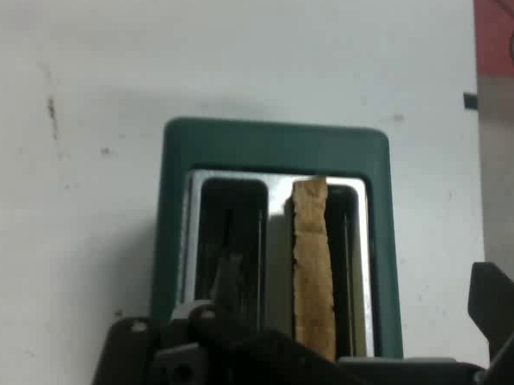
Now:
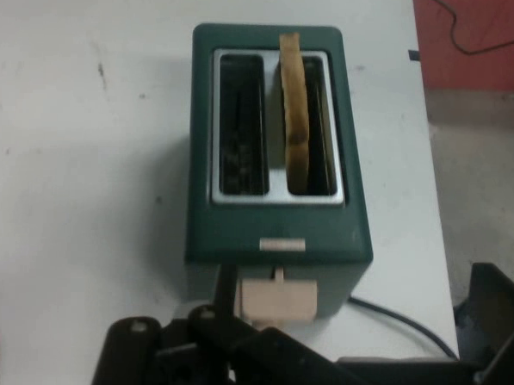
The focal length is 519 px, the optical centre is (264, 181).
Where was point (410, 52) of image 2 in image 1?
[465, 96]
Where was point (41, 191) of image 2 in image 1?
out of view
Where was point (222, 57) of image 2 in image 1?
[205, 180]
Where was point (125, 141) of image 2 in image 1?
[78, 219]
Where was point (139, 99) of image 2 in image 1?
[101, 155]
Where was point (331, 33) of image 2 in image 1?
[372, 143]
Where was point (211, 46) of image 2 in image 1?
[190, 161]
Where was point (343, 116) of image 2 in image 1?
[384, 300]
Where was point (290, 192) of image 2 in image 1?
out of view
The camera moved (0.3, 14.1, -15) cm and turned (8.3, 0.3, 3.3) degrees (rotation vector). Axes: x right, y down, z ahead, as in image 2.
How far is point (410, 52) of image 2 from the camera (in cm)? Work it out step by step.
Same point in image 1: (465, 96)
Lens distortion: small
Without the rotation = (465, 96) rotated by (-8.3, -0.3, -3.3) degrees = (456, 161)
Parallax in y = 161 - 52 = 109 px
Pixels from centre = 161 - 181 = -20 px
Depth = (focal length × move down - pixels from centre × move ahead) / parallax = (519 × 14.1 - (-20) × (-15)) / 109 = (7317.9 - 300) / 109 = 7017.9 / 109 = 64.4 cm
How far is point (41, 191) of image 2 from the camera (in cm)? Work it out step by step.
Same point in image 1: out of view, so can't triangulate
Depth ≈ 51.9 cm
